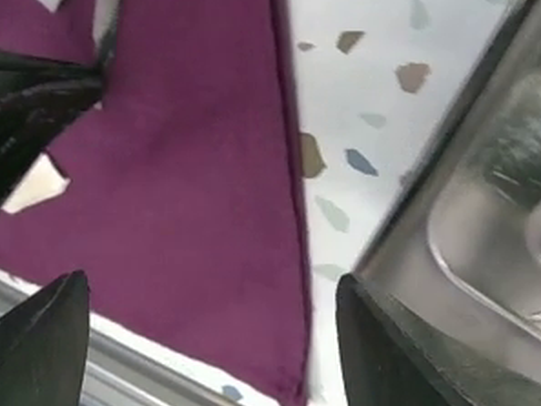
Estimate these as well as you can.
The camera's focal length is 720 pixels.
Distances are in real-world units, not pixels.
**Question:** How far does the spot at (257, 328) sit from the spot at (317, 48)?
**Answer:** roughly 141 millimeters

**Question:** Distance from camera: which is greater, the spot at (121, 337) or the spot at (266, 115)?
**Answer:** the spot at (121, 337)

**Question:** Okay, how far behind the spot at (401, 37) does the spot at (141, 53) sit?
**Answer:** roughly 54 millimeters

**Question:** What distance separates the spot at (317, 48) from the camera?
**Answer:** roughly 213 millimeters

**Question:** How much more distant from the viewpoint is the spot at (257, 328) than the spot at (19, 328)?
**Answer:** roughly 205 millimeters

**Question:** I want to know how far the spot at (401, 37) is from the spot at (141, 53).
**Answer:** roughly 98 millimeters

